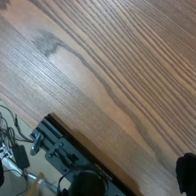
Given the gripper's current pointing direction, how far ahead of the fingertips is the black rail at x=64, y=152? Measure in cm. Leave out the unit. 19.6
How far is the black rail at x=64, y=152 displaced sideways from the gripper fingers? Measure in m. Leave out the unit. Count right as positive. -0.053
